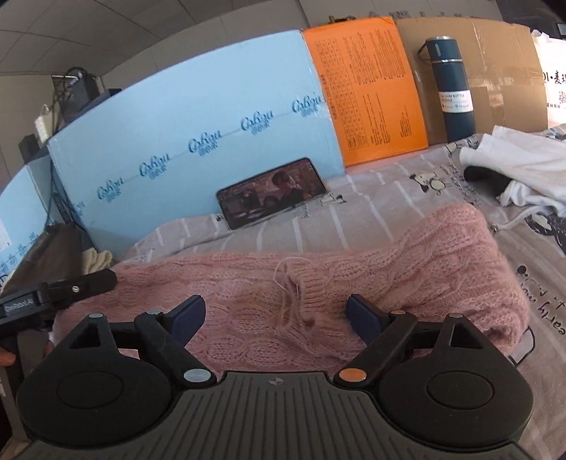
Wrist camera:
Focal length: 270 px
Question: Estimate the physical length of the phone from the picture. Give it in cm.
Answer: 15.8

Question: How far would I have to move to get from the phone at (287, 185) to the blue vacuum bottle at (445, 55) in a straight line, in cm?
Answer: 36.8

